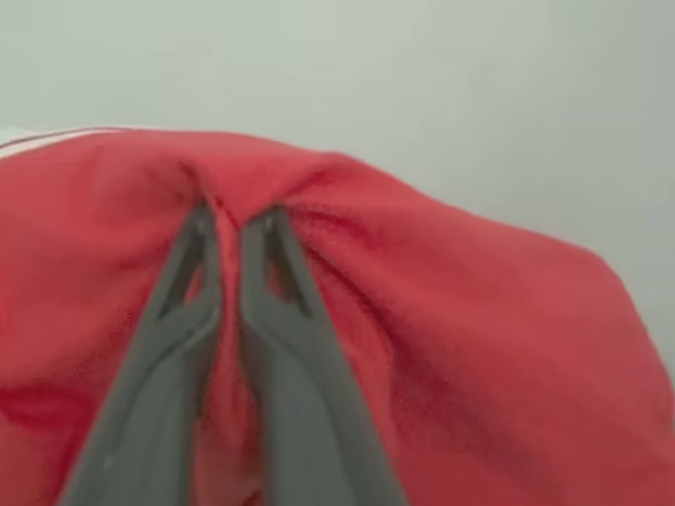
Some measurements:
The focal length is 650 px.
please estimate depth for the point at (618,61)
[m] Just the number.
0.50
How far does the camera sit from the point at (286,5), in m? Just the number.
0.44
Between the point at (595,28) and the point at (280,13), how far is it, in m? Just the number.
0.23
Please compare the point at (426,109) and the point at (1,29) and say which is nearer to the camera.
point at (1,29)
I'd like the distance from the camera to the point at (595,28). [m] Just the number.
0.49
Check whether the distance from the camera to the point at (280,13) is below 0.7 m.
Yes.
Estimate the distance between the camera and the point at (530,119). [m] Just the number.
0.51
